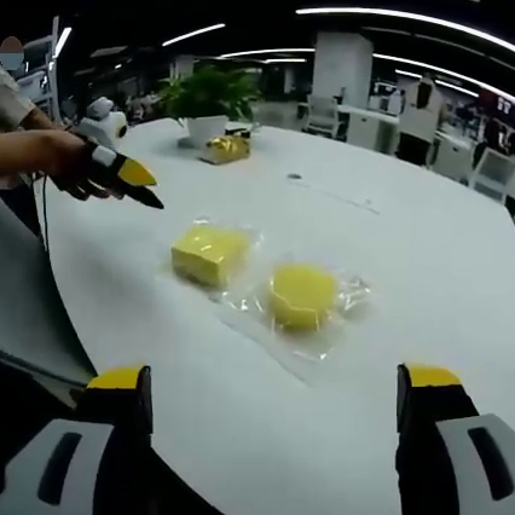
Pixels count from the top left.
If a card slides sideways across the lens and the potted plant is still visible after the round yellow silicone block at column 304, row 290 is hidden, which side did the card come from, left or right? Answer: right
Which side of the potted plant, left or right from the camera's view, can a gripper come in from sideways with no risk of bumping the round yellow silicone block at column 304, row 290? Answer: left
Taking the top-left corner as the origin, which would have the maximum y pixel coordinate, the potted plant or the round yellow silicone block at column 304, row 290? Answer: the round yellow silicone block
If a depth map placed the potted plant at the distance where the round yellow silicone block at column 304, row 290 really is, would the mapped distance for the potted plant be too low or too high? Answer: too low
